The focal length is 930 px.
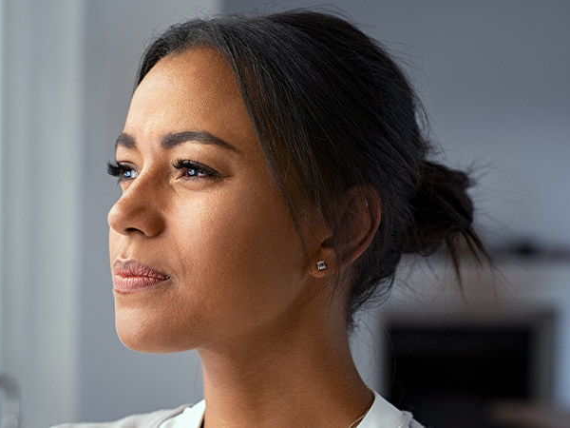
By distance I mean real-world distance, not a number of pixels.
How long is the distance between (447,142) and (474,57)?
20.4 inches

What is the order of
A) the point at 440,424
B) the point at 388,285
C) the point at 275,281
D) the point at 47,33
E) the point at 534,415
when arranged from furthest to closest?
1. the point at 440,424
2. the point at 534,415
3. the point at 47,33
4. the point at 388,285
5. the point at 275,281

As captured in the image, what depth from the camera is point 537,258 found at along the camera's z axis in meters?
5.22

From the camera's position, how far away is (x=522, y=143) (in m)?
5.38

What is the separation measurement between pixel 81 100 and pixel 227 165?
1.04 meters

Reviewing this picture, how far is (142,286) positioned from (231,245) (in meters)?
0.09

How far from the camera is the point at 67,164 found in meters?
1.88

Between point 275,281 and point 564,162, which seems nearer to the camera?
point 275,281

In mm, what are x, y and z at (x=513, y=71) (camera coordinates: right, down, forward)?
(1339, -836, 5387)

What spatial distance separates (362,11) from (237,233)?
453cm

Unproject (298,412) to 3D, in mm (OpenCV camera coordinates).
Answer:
(15, 208, 989)

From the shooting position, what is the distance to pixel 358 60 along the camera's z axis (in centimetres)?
95

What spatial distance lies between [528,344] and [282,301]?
4725mm

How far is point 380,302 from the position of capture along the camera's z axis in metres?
1.16

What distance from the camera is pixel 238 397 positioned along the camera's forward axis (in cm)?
99

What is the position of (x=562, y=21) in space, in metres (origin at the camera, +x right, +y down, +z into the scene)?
(1.64, -1.14, 5.39)

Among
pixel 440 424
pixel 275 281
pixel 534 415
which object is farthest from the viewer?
pixel 440 424

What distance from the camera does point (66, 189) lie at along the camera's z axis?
1.88 meters

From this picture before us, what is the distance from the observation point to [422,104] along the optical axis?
1097 mm

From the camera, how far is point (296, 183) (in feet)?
2.96

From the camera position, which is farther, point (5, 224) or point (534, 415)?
point (534, 415)

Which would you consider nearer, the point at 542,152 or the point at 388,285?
the point at 388,285

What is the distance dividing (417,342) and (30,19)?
3791mm
